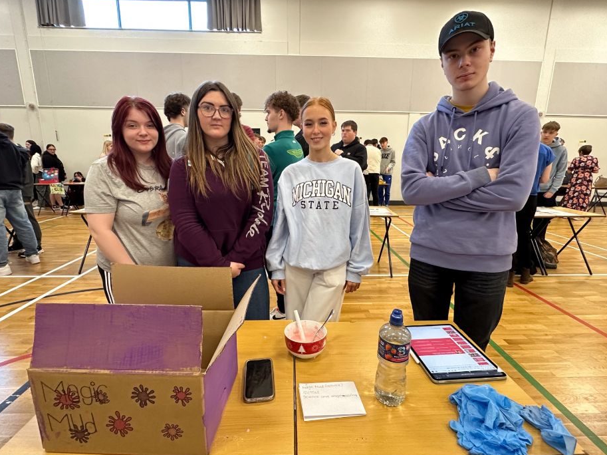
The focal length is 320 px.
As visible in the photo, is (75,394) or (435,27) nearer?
(75,394)

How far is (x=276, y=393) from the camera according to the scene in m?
0.86

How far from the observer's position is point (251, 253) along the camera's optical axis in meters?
1.52

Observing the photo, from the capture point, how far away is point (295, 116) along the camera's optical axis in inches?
89.4

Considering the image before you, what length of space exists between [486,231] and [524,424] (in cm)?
66

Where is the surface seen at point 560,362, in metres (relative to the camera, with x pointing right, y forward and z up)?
(1.80, 2.23, -0.94)

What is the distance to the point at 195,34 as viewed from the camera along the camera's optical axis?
7707mm

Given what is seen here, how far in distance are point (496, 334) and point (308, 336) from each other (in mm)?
2244

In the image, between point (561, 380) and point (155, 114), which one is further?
point (561, 380)

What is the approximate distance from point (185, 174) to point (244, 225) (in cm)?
35

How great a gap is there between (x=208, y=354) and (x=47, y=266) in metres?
4.30

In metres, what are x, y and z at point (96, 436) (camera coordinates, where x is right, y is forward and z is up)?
(-0.43, 0.66, -0.43)

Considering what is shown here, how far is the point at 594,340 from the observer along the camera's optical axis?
2496 millimetres

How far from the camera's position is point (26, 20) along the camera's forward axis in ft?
24.5

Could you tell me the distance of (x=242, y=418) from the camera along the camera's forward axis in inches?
30.4

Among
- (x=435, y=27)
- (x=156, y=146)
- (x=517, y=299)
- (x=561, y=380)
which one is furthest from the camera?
(x=435, y=27)

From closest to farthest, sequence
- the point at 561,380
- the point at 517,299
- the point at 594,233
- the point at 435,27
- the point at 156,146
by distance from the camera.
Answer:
the point at 156,146 < the point at 561,380 < the point at 517,299 < the point at 594,233 < the point at 435,27

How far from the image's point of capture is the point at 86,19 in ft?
25.0

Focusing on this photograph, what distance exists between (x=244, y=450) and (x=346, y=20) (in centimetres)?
901

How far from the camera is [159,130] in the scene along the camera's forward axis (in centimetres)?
149

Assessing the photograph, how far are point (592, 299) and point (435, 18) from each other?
7.44m

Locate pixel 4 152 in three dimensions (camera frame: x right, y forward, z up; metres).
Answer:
(-3.38, 3.59, 0.85)

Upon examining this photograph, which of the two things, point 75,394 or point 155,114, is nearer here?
point 75,394
